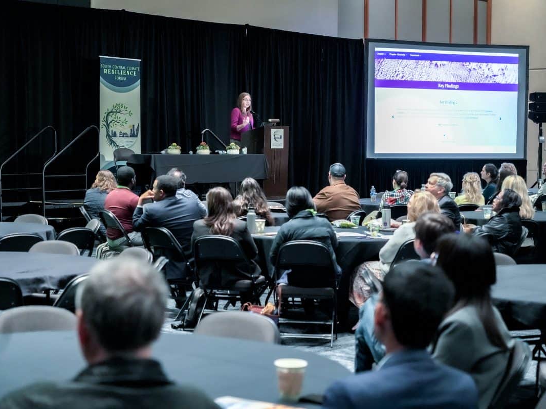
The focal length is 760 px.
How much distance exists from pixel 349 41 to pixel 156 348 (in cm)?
1249

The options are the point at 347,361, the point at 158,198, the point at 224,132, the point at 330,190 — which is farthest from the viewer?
the point at 224,132

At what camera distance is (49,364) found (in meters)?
2.44

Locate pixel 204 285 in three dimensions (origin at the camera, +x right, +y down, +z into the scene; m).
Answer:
(-0.52, 0.61, 5.79)

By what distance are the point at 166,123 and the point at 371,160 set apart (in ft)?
14.5

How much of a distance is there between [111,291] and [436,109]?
12953 millimetres

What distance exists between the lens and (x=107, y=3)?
11.7 metres

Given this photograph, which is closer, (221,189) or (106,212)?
(221,189)

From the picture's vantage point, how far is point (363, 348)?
2.91 meters

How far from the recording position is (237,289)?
5.75 meters

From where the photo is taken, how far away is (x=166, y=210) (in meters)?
6.37

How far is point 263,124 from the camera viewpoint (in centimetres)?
1154

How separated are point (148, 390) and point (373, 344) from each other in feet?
5.25

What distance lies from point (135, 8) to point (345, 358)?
27.6 ft

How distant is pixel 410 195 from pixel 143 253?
15.0 feet

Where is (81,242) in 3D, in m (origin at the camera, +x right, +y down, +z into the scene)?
(-1.62, 0.32, 6.49)

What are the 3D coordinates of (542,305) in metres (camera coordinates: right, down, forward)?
(1.27, 0.48, 3.57)

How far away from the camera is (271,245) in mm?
5903

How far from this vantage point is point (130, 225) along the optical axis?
733cm

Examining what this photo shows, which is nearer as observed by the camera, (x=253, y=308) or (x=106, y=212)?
(x=253, y=308)

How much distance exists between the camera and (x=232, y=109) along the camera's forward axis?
43.9 ft

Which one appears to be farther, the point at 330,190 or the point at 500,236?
the point at 330,190

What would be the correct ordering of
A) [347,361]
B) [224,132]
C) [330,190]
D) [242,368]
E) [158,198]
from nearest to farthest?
[242,368] < [347,361] < [158,198] < [330,190] < [224,132]
